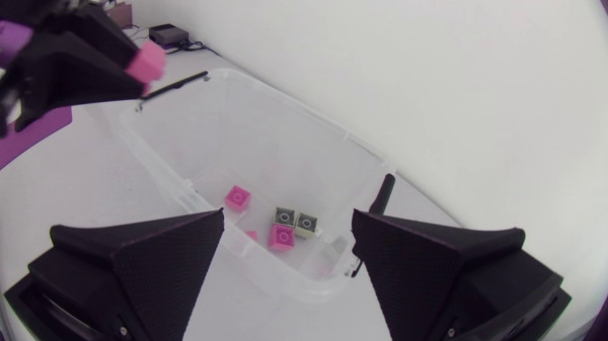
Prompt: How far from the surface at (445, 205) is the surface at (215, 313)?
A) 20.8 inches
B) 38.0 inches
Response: A

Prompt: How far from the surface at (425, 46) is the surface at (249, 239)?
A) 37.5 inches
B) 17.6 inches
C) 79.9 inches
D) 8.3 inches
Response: B

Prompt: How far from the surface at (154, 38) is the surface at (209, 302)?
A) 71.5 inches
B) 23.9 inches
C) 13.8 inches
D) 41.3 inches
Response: D

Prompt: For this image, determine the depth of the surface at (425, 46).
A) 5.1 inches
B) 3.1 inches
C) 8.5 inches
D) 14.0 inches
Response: D

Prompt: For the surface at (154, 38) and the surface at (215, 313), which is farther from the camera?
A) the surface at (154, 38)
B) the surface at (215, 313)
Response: A

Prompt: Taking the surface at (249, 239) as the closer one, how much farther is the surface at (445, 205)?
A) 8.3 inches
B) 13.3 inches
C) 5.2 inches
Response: B

